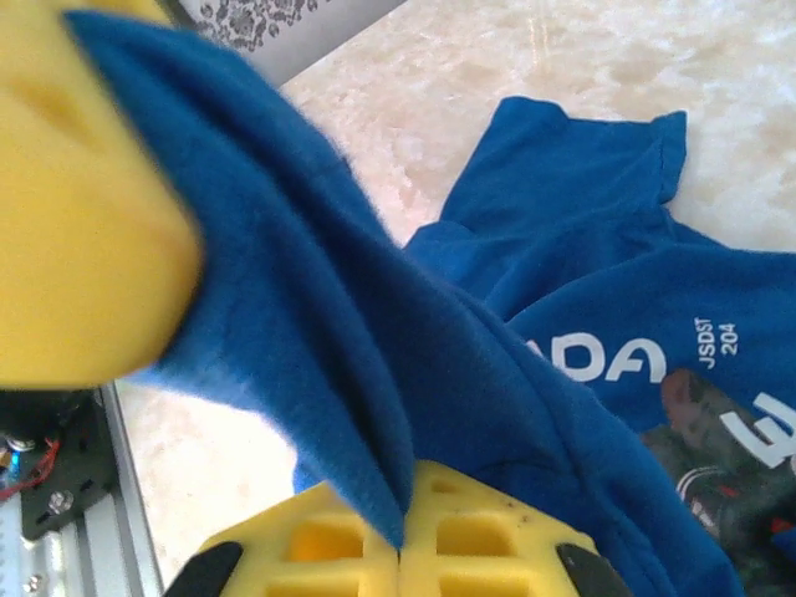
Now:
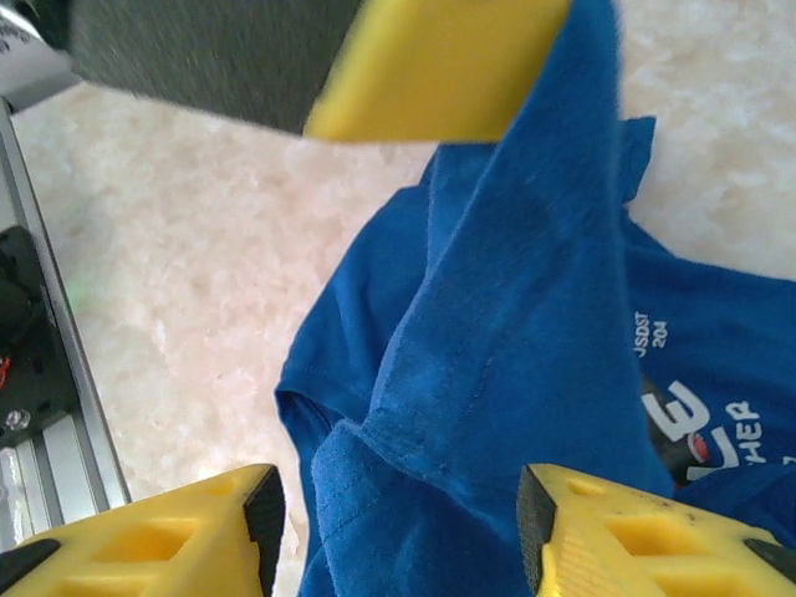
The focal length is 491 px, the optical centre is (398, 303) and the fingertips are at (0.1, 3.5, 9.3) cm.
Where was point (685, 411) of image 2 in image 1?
[781, 429]
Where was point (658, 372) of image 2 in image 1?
[734, 384]
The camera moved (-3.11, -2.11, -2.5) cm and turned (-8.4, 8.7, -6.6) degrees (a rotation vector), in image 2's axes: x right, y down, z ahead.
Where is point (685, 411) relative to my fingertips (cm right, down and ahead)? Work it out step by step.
In image 1: (781, 429)
Lens distortion: small
Corrected for the turn = (781, 429) rotated by (8.4, -8.7, 6.6) degrees = (654, 380)
Shift in x = 654 - 685 = -31 px
Pixels from centre = 654 - 398 = 256 px
Depth = (focal length * move right - pixels from centre * move ahead) / shift = (491 * (-3.11) - 256 * (-2.5)) / (-31) = (-1527.01 - (-640)) / (-31) = -887.01 / (-31) = 28.6 cm
Right of the camera: about 16.9 cm
Down from the camera: about 6.3 cm
From the fingertips = (right, down, depth) - fingertips = (16.9, 6.3, 28.6) - (0.1, 3.5, 9.3) = (16.8, 2.8, 19.3) cm
Between the fingers? no
